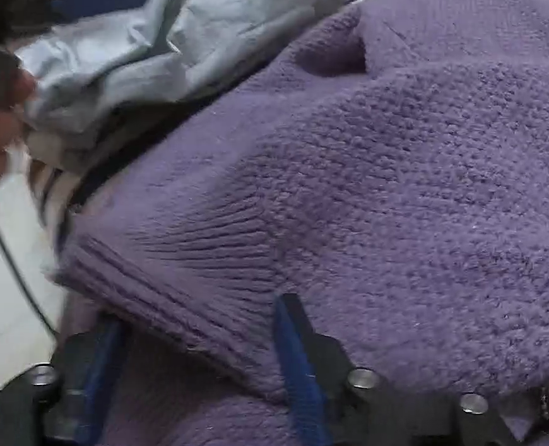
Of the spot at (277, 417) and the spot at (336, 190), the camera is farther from the spot at (336, 190).
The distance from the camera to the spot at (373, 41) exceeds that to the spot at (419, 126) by 0.051 meters.
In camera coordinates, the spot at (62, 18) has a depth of 0.173 meters.
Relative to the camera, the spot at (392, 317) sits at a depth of 0.114 meters.
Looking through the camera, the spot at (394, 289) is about 0.119 meters away.
